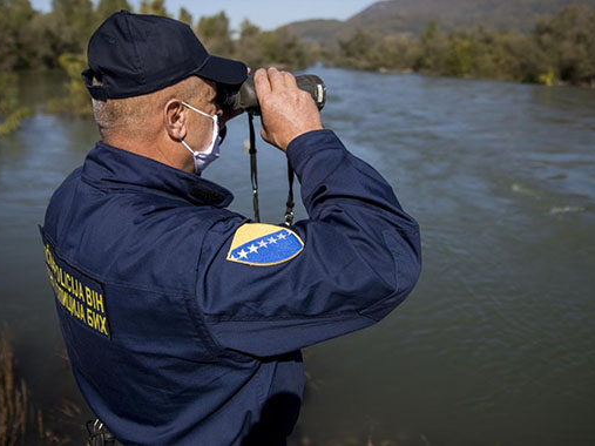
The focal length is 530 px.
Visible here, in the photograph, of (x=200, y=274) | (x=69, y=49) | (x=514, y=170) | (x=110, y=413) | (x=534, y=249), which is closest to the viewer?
(x=200, y=274)

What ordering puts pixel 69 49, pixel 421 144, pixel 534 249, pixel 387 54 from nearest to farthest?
1. pixel 534 249
2. pixel 421 144
3. pixel 69 49
4. pixel 387 54

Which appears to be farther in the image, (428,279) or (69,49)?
(69,49)

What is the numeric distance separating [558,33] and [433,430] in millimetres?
42724

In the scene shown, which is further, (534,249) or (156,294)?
(534,249)

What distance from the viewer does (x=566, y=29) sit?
38521mm

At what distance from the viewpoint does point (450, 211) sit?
807 centimetres

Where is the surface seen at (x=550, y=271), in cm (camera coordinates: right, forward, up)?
(300, 625, -58)

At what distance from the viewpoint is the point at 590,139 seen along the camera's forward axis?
13.3 m

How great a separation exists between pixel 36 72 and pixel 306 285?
39.8 metres

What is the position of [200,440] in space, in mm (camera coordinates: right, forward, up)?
(-228, 1260, -512)

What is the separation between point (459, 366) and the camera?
4.71m

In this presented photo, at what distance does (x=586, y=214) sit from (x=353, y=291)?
8015 mm

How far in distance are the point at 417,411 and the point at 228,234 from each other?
3.55m

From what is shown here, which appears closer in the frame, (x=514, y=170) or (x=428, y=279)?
(x=428, y=279)

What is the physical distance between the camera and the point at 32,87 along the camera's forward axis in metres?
25.1

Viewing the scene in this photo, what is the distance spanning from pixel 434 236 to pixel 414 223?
20.5 feet

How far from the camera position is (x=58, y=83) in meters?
26.6

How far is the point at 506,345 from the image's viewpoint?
16.3 ft

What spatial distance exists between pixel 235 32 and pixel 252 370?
154ft

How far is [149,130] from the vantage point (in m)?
1.28

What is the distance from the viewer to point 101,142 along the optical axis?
4.38 feet

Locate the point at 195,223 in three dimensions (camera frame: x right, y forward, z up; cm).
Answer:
(-21, 110, 0)
